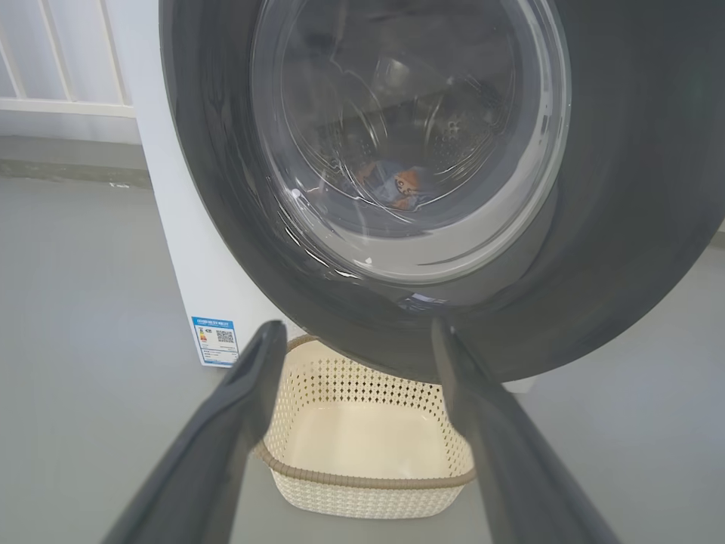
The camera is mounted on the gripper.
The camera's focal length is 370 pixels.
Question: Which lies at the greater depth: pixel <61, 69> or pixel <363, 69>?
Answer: pixel <61, 69>

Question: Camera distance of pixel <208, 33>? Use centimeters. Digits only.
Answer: 33.8

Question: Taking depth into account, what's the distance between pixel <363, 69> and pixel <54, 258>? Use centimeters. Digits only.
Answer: 98.0

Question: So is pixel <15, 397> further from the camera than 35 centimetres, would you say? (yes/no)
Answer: yes

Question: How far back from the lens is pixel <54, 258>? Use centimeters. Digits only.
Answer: 93.1

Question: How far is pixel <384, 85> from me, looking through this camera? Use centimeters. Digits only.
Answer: 38.6

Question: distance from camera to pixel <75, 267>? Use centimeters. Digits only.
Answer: 90.2

